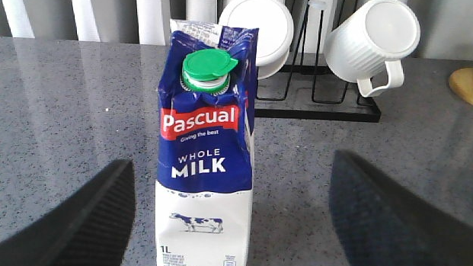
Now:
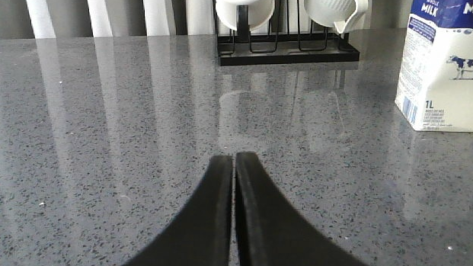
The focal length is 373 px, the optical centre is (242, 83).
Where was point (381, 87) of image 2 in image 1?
[404, 180]
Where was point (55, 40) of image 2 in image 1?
[33, 40]
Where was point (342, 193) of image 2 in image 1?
out of view
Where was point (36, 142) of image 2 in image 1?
out of view
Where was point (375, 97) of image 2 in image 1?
hidden
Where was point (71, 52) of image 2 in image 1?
[51, 71]
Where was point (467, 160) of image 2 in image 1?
out of view
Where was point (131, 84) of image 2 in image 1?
[114, 145]
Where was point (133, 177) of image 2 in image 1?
out of view
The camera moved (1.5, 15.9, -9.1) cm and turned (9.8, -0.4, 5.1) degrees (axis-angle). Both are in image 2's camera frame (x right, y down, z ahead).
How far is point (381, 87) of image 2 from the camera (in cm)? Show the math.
In image 1: (404, 180)
Lens distortion: small
With the camera's turn undone = (404, 180) rotated by (-9.8, 0.4, -5.1) degrees = (428, 236)
Disparity in y = 236 - 87 = 149 px
Pixels from centre = 236 - 83 = 153 px
Depth = (focal length × move down - pixels from centre × move ahead) / disparity = (373 × 15.9 - 153 × (-9.1)) / 149 = (5930.7 - (-1392.3)) / 149 = 7323 / 149 = 49.1 cm
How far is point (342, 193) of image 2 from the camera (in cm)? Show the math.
In image 1: out of view, so can't triangulate
Depth ≈ 29.8 cm
